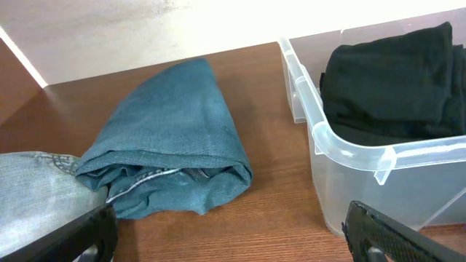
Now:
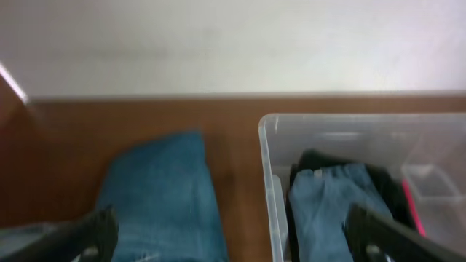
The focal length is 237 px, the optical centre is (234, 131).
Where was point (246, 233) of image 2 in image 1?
[273, 153]
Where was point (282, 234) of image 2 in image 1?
[316, 104]
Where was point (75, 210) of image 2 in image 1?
hidden
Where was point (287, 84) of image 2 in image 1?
[304, 24]
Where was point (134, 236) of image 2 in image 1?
[131, 143]
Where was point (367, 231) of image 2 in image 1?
on the gripper
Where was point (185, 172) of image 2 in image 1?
[192, 90]
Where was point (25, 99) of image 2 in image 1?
[44, 85]
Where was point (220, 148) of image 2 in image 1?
[236, 87]
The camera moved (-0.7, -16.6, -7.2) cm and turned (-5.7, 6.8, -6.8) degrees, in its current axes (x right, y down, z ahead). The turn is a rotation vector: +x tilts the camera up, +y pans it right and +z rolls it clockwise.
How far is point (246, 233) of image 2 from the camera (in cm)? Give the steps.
Same point in image 1: (273, 153)
Lens distortion: small
Without the rotation = (273, 153) rotated by (5.7, -6.8, 6.8) degrees = (243, 132)
Disparity in y = 132 − 233 = -101 px
Pixels from centre = 132 − 131 = 1 px
Depth = (focal length × move down − pixels from centre × move ahead) ÷ disparity = (237 × (-16.6) − 1 × (-7.2)) ÷ (-101) = (-3934.2 − (-7.2)) ÷ (-101) = -3927 ÷ (-101) = 38.9 cm
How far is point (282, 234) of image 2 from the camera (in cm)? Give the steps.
Same point in image 1: (316, 104)
Lens distortion: small
Without the rotation = (316, 104) rotated by (5.7, -6.8, 6.8) degrees = (290, 89)
Disparity in y = 89 − 234 = -145 px
Pixels from centre = 89 − 131 = -42 px
Depth = (focal length × move down − pixels from centre × move ahead) ÷ disparity = (237 × (-16.6) − (-42) × (-7.2)) ÷ (-145) = (-3934.2 − 302.4) ÷ (-145) = -4236.6 ÷ (-145) = 29.2 cm
